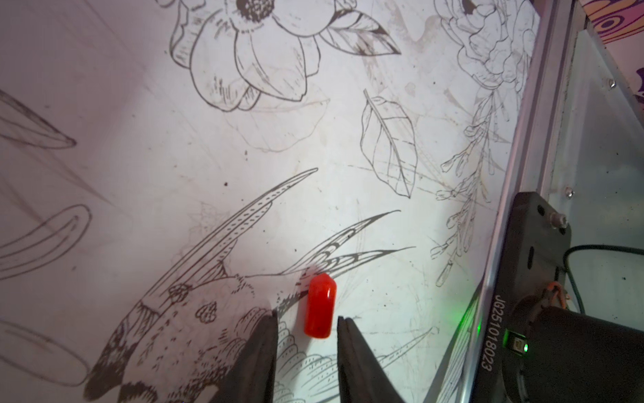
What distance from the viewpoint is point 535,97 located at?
0.659 ft

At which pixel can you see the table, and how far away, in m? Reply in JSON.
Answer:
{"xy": [132, 174], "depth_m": 0.076}

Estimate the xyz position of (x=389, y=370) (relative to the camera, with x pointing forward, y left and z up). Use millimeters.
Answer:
(128, -36, -84)

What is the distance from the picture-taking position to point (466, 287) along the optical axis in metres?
0.159

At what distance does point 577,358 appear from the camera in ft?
0.455

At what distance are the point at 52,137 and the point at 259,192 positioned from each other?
0.066m

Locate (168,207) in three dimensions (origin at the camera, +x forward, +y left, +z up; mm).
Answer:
(81, 56, -2)

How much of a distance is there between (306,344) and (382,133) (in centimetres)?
10.6

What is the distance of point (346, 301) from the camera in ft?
0.381

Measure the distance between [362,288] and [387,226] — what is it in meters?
0.033

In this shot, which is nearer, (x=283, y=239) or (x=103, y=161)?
(x=103, y=161)

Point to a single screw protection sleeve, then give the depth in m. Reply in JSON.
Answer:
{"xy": [320, 305], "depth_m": 0.100}

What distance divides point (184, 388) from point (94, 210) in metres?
0.067

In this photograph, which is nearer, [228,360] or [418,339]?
[228,360]

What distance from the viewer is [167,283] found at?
0.264 feet

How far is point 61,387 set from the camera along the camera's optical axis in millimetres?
67

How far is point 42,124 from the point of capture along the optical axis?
2.55 inches

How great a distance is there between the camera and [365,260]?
0.400 ft

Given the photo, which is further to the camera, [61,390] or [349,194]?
[349,194]
